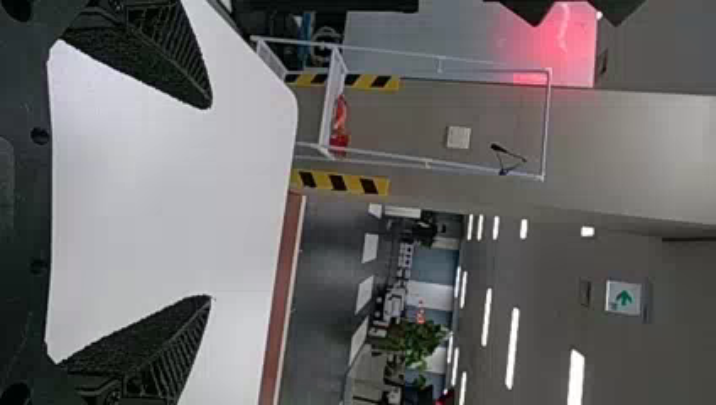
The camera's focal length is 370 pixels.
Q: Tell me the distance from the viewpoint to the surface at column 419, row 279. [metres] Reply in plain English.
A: It's roughly 12.42 m from the lens.
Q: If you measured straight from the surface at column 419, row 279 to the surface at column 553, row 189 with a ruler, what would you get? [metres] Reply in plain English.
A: Approximately 10.87 m.
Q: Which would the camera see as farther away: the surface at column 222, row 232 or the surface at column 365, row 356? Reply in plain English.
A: the surface at column 365, row 356
